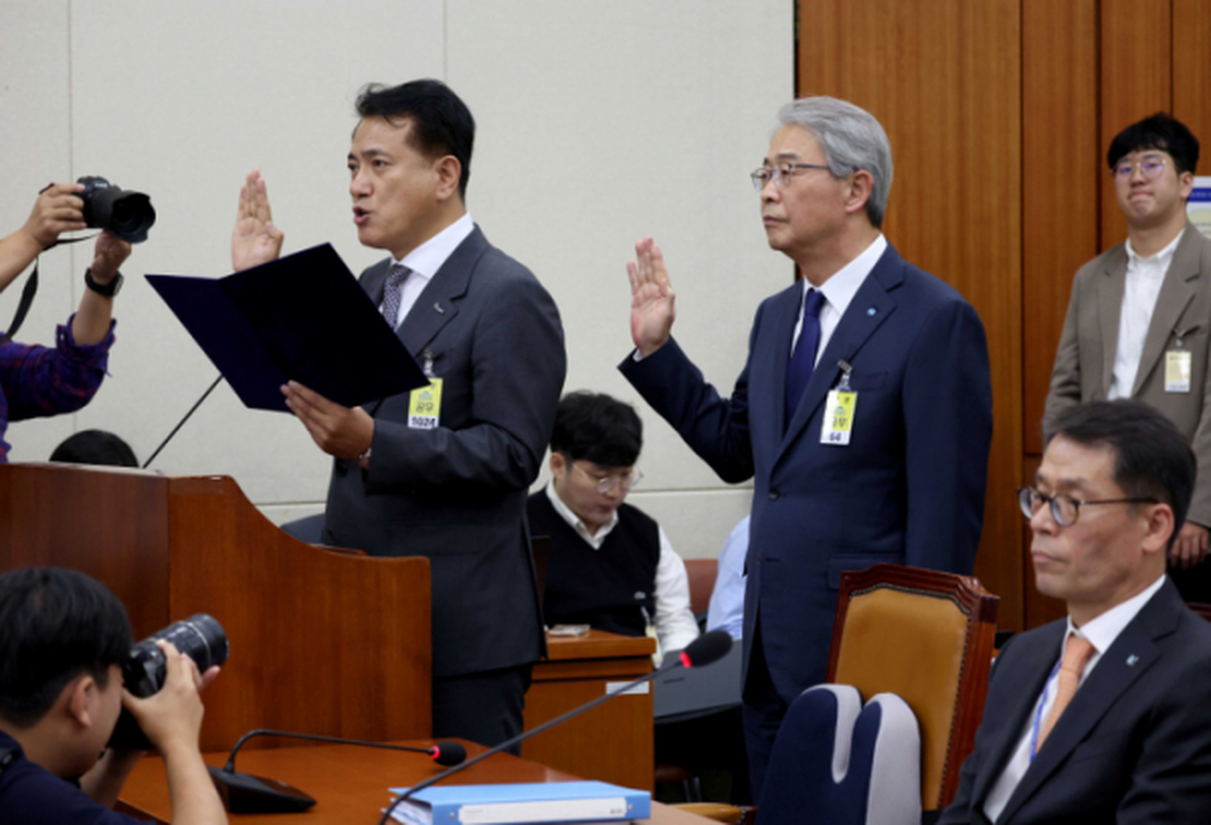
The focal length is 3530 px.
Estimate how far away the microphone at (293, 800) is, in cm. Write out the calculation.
Edges: (225, 762), (463, 761)
Real span across the line of sight ≈ 29.6 cm
Apparent span = √((463 - 225)² + (762 - 761)²) = 238 px
Depth = focal length × real span / apparent span = 3530 × 29.6 / 238 = 439.0 cm
